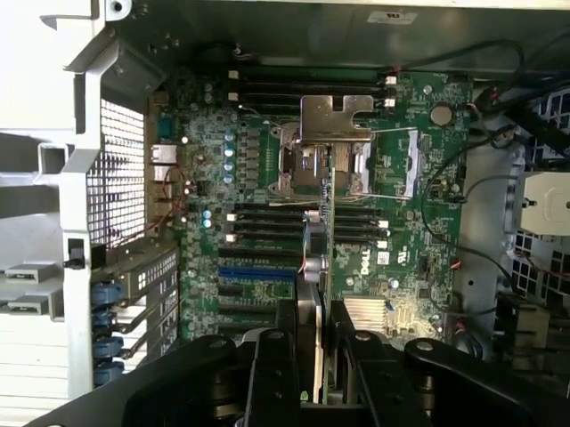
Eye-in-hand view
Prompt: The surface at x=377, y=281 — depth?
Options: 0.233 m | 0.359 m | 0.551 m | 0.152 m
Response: 0.359 m

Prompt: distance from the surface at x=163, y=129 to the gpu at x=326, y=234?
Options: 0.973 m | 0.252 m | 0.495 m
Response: 0.252 m

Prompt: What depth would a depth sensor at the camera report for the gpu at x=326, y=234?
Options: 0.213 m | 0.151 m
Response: 0.151 m

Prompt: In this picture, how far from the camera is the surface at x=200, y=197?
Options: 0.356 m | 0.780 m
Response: 0.356 m

